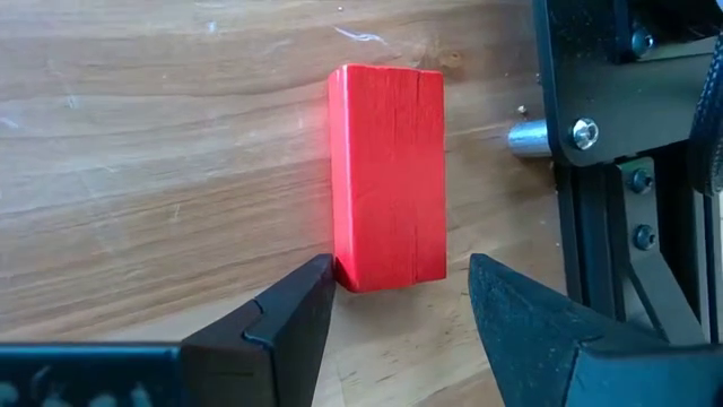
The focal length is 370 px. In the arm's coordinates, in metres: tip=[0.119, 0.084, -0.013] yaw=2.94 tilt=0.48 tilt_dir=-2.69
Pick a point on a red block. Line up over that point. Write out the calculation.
Red block: pixel (385, 100)
Going straight down, the gripper lands at: (404, 266)
Offset right in the image ≈ -0.009 m
Offset up in the image ≈ 0.047 m
Image right, in the arm's axes = (cos(yaw), sin(yaw)) = (cos(2.94), sin(2.94)) = (-0.980, 0.200)
Image up, in the arm's axes = (-sin(yaw), cos(yaw)) = (-0.200, -0.980)
Move = offset right × image right + offset up × image up = -0.009 × (-0.980, 0.200) + 0.047 × (-0.200, -0.980) = (-0.001, -0.048) m
Target = tip + move = (0.119, 0.084) + (-0.001, -0.048) = (0.118, 0.036) m
Length of the move = √((-0.001)² + (-0.048)²) = 0.048 m
Lined up before the move (within 0.02 m)? 0.048 ≥ 0.02, so no
